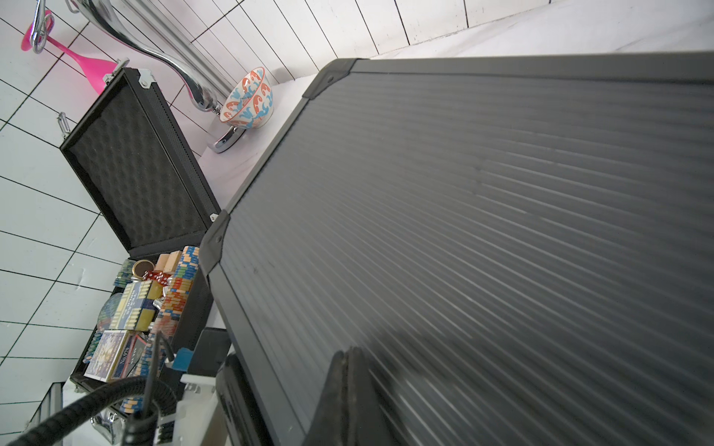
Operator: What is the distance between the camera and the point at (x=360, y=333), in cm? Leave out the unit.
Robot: 10.5
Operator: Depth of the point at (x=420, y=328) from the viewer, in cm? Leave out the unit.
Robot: 9.6
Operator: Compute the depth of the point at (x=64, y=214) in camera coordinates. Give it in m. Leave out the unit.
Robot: 0.496
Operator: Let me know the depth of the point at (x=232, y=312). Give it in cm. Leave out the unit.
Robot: 15.0
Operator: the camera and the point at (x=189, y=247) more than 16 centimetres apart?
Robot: yes
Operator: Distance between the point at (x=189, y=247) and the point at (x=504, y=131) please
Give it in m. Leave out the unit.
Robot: 0.415
